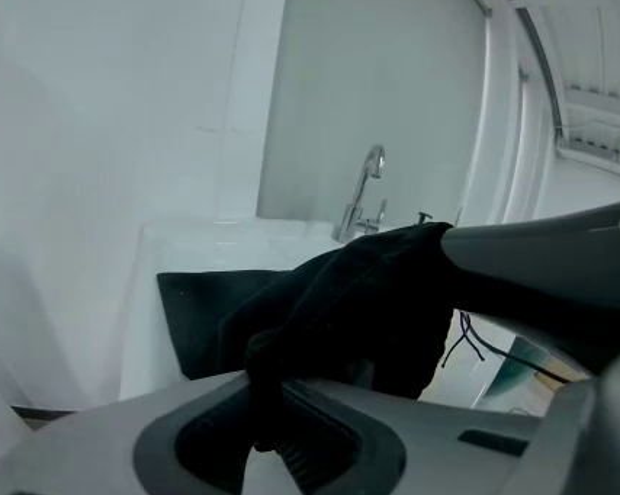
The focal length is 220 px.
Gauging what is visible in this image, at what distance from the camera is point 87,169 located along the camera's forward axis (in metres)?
0.285

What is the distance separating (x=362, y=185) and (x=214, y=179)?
14.68 inches

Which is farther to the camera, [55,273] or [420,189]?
[420,189]

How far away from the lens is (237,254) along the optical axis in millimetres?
450

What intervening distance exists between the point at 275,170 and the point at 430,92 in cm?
90.7

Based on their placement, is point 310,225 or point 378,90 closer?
point 310,225

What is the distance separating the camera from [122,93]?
0.279m

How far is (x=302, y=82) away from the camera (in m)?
0.601

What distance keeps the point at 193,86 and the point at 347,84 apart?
1.796ft

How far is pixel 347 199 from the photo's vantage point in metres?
0.849

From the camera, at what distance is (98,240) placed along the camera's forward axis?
336 mm

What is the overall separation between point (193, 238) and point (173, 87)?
31.9 centimetres

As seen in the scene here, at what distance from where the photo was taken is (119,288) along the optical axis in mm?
392

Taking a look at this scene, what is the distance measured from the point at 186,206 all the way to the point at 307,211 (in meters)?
0.425

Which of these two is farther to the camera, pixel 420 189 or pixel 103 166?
pixel 420 189

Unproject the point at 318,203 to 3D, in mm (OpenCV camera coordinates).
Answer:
(33, -154, 779)

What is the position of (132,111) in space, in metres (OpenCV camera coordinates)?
(-0.325, -0.279, 0.302)

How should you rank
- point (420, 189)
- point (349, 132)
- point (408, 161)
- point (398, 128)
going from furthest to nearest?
point (420, 189) > point (408, 161) > point (398, 128) > point (349, 132)

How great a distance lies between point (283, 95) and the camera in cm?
58.5

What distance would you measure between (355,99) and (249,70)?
0.458 m

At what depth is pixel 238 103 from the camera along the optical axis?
410 millimetres

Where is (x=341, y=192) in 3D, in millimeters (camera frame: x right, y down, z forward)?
(121, -204, 820)

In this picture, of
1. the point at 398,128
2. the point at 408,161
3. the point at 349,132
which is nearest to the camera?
the point at 349,132
